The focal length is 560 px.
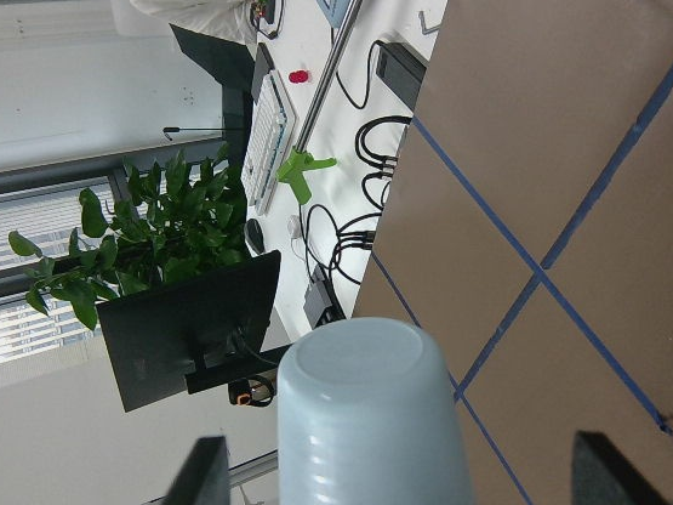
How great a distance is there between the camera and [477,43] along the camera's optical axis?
1.675 feet

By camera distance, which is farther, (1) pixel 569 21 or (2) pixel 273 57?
(2) pixel 273 57

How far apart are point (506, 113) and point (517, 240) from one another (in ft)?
0.40

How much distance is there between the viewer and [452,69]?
0.55 meters

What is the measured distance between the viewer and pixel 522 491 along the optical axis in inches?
24.79

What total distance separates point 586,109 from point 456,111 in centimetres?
16.2

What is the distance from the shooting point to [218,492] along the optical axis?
0.452 ft

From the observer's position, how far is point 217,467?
0.445ft

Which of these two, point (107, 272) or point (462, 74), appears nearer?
point (462, 74)

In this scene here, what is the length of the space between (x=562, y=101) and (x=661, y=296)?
0.17 m

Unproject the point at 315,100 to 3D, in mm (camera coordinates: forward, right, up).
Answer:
(851, -31, 232)

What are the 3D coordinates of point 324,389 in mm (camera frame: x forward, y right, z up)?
(173, -4, -42)

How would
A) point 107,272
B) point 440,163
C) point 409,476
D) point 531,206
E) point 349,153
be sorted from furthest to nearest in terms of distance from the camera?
point 107,272 → point 349,153 → point 440,163 → point 531,206 → point 409,476

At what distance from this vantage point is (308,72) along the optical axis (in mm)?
1030

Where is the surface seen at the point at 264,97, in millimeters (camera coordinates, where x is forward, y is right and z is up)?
(1205, -153, 332)

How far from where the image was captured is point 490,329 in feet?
1.99

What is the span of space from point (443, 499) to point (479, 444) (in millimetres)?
548

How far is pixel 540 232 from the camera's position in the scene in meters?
0.50

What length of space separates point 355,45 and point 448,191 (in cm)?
35.6

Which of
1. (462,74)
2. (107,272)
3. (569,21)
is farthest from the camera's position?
(107,272)

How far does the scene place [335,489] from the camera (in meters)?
0.17

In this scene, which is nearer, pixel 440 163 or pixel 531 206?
pixel 531 206

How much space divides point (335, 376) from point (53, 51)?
11.232ft
